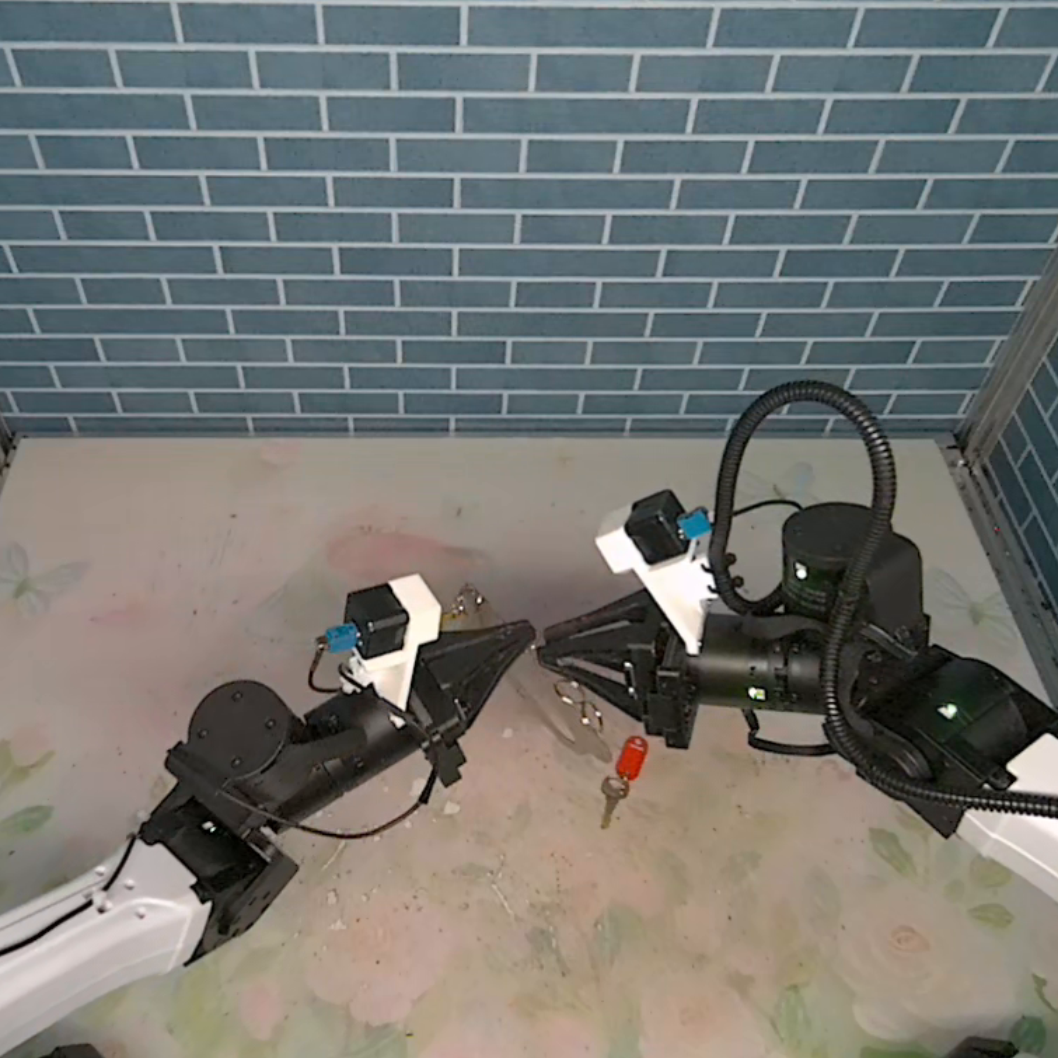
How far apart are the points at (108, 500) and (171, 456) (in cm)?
8.9
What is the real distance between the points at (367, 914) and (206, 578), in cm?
40.9
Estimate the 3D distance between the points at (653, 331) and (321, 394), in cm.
39.1
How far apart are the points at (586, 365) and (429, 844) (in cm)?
57.1
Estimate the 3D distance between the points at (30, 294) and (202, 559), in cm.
33.9
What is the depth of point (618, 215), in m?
1.04
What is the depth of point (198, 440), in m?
1.26
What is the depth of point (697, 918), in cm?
87.8
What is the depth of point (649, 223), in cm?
104.6
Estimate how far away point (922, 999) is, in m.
0.84
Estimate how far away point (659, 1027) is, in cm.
82.4
